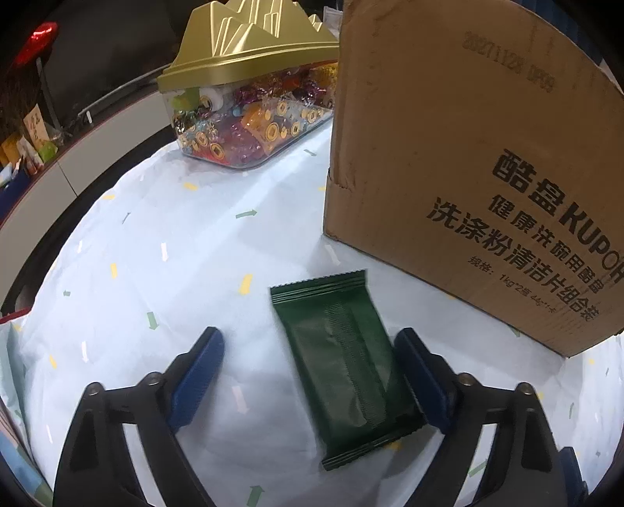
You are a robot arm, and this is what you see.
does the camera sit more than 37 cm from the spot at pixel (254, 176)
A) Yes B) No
B
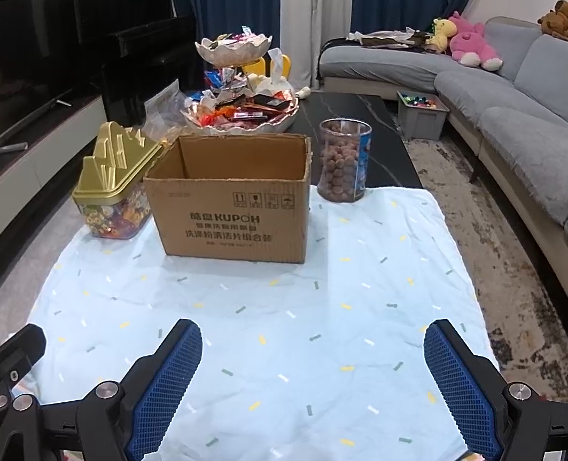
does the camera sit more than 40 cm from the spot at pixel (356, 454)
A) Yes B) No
B
